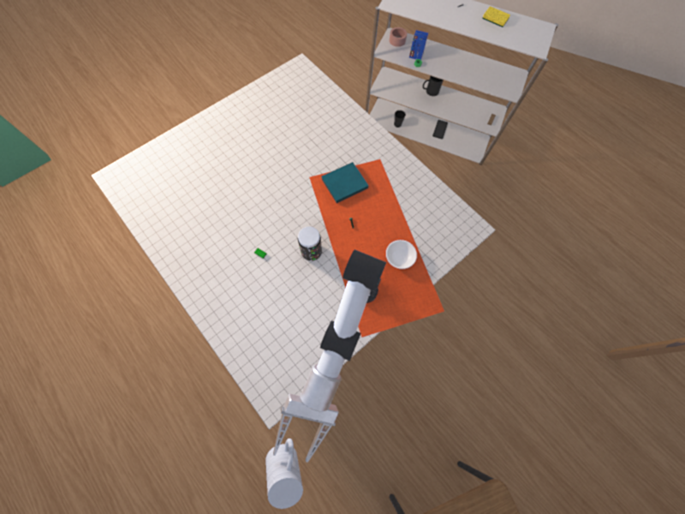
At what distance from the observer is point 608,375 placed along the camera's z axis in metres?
1.978

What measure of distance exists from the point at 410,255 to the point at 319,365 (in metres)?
0.643

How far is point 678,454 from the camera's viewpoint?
1842mm

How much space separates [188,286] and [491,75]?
1958mm

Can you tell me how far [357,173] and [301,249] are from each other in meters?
0.394

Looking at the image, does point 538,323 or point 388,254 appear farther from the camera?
point 538,323

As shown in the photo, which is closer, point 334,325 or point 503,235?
point 334,325

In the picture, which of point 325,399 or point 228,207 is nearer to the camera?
point 325,399

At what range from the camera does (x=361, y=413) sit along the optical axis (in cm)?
188.8

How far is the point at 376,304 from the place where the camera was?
46.95 inches

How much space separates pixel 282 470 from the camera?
2.327ft

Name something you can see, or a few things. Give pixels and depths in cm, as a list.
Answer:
- jar (310, 243): 112.4 cm
- mug (283, 476): 69.5 cm
- bowl (401, 254): 125.6 cm
- box (344, 182): 133.6 cm

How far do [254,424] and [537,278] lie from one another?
72.13 inches

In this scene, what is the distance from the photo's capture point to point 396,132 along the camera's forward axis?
2555 mm

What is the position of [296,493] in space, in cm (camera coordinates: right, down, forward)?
(-9.0, 46.5, 70.3)

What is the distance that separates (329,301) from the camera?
3.916 ft

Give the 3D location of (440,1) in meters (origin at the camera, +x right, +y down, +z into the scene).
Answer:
(0.506, -1.320, 1.843)

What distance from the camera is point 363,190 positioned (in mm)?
1349
